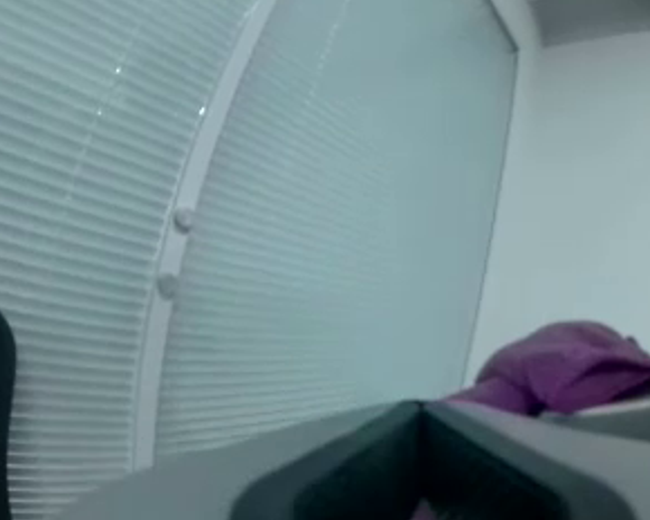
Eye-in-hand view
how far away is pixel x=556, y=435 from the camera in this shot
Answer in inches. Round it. 3 inches
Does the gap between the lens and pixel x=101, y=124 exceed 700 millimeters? no
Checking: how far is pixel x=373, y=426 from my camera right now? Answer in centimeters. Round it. 10 centimeters
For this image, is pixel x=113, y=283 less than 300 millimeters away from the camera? no
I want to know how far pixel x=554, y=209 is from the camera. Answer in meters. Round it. 1.18 meters
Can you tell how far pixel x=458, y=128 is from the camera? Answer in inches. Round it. 41 inches
